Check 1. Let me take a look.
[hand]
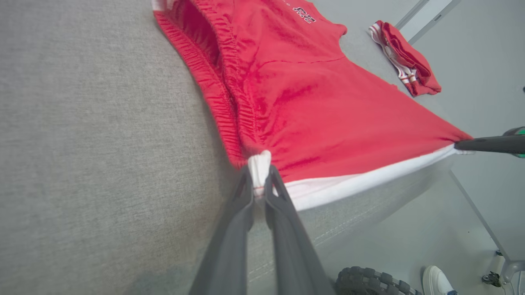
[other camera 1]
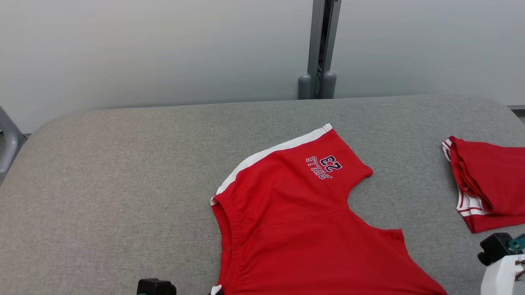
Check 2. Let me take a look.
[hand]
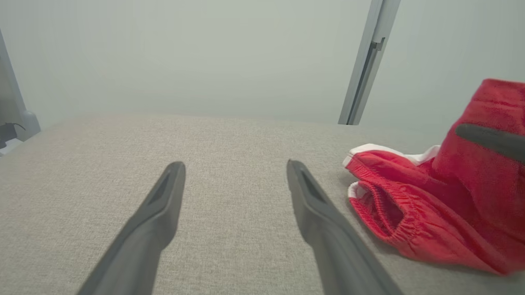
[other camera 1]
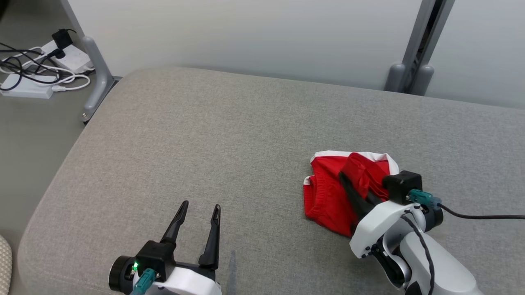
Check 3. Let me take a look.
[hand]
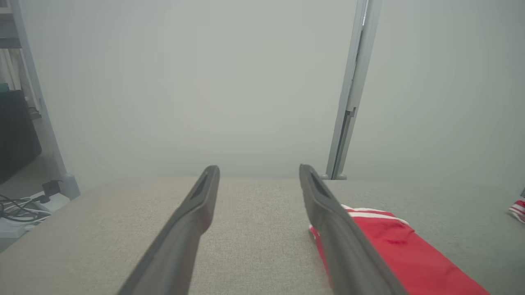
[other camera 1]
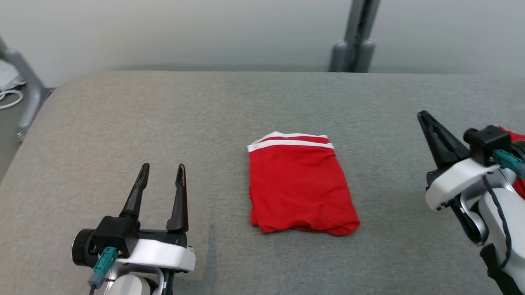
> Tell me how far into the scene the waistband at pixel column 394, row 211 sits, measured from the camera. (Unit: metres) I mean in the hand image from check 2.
0.254
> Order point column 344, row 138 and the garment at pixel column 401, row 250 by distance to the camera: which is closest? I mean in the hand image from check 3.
garment at pixel column 401, row 250
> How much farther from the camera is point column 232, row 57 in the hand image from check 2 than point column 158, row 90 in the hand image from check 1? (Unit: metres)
0.559
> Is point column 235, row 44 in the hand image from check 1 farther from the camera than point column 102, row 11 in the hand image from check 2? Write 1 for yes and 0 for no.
0
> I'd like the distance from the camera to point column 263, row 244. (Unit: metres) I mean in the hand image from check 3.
0.282
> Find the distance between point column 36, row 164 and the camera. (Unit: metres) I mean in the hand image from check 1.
0.100
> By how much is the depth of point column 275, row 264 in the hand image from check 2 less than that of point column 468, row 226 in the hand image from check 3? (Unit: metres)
0.113
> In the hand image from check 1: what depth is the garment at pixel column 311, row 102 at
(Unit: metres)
0.187
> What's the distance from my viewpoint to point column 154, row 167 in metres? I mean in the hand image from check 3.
0.732
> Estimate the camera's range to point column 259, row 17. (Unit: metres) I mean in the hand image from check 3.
0.581
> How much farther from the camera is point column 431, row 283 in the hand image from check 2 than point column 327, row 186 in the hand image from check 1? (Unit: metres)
0.092
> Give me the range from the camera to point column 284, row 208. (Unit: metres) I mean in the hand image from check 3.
0.360
